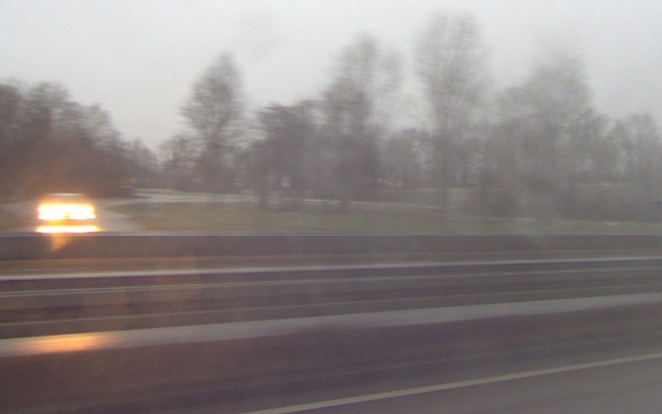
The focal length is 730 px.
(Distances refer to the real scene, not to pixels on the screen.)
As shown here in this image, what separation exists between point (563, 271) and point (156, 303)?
16.3 ft

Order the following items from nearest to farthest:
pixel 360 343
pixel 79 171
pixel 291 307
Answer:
pixel 291 307 → pixel 360 343 → pixel 79 171

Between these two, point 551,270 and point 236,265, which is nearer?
point 236,265

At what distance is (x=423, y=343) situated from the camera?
24.3 feet

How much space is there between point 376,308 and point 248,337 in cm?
126

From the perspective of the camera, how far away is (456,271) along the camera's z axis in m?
8.21

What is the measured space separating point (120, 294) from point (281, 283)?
146 cm

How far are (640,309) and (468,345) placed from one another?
165 inches

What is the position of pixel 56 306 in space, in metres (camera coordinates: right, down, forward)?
(-2.09, 0.72, 5.42)

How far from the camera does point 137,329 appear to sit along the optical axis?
5.81m

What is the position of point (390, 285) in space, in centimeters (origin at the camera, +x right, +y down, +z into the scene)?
(56, 74, 724)

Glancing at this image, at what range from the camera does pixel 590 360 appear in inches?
291

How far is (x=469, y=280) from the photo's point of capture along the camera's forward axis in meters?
7.82

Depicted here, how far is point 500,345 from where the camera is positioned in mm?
7642

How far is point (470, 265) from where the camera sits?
8720 millimetres

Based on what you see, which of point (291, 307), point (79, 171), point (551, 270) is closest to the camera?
point (291, 307)

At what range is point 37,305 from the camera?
5313mm

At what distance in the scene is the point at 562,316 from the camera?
9.76m

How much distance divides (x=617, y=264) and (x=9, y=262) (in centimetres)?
731

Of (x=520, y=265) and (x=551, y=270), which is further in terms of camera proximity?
(x=520, y=265)

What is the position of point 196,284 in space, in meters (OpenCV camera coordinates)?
(-1.17, 0.64, 6.21)

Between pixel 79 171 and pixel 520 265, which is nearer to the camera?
pixel 520 265

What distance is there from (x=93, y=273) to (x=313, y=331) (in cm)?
257
